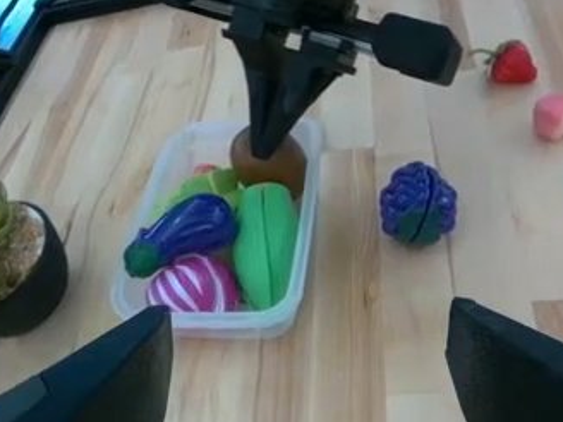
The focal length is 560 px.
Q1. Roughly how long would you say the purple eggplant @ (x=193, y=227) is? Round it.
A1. 7 centimetres.

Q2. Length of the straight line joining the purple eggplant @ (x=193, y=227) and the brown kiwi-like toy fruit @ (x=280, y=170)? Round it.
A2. 8 centimetres.

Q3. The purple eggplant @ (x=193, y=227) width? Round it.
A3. 3 centimetres.

